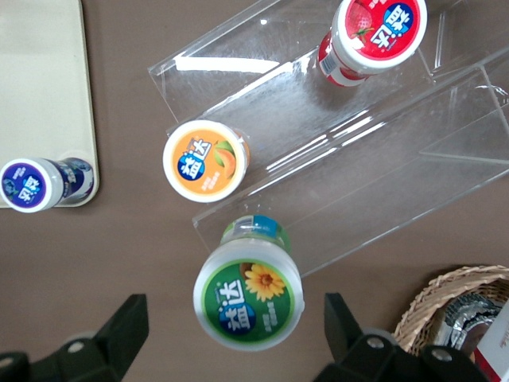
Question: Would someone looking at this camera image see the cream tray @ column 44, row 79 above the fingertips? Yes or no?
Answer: yes

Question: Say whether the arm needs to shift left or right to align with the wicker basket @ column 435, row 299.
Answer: right

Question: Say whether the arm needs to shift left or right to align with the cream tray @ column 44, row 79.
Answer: left

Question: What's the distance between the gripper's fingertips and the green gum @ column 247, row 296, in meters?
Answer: approx. 0.010 meters

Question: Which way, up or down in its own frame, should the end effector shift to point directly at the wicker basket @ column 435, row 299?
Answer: down

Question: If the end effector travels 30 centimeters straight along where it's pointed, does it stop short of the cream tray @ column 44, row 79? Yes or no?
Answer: no

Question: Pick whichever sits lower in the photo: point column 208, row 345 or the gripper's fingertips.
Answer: point column 208, row 345

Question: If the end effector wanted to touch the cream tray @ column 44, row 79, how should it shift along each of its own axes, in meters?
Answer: 0.248 meters left, 0.160 meters up, 0.230 meters forward

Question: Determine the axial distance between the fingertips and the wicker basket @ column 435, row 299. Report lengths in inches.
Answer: approx. 6.6 inches

